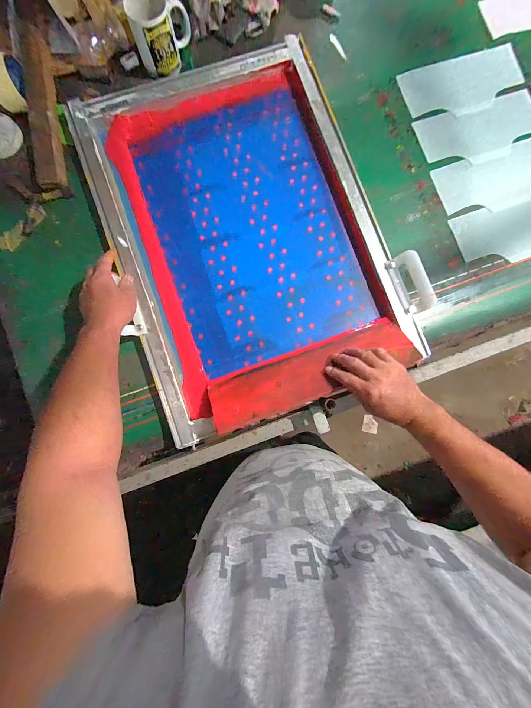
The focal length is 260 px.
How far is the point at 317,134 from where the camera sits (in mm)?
568

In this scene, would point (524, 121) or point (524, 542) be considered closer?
point (524, 542)

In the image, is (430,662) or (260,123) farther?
(260,123)

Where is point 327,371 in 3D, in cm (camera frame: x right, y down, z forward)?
(11.4, 3.2, 47.5)

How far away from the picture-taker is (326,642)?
17.6 centimetres

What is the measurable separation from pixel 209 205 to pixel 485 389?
6.066ft

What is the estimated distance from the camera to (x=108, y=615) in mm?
194

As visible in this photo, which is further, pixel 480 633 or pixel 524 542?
pixel 524 542

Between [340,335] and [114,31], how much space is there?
31.96 inches

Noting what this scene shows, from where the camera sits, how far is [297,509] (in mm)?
320

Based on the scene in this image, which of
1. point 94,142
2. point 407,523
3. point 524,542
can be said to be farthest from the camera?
point 94,142

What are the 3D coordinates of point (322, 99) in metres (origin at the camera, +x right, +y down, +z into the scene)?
(0.124, -0.553, 0.561)

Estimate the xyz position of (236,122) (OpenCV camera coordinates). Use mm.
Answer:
(-65, -519, 580)

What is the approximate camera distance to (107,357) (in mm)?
385

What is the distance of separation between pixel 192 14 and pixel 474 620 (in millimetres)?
1044

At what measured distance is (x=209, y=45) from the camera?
0.60 meters

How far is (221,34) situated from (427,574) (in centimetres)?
102.4

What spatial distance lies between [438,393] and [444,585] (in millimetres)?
1752

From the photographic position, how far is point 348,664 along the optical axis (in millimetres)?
162

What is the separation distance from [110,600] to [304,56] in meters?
0.95

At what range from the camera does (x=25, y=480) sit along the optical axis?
26.6 cm

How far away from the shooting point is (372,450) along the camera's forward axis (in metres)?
1.48

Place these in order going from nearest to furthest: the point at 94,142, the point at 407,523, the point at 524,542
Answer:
the point at 407,523, the point at 524,542, the point at 94,142
